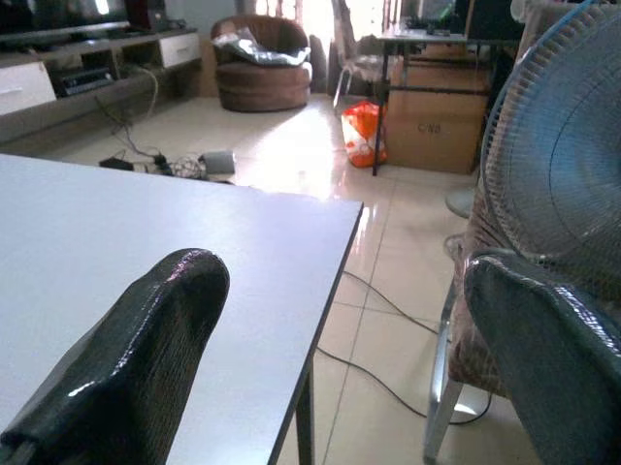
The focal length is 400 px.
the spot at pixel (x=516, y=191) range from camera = 61.8 centimetres
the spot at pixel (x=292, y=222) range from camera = 40.9 centimetres
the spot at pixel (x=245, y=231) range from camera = 40.0 centimetres
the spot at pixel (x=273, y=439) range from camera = 22.9 centimetres
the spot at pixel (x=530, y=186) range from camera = 60.6 centimetres
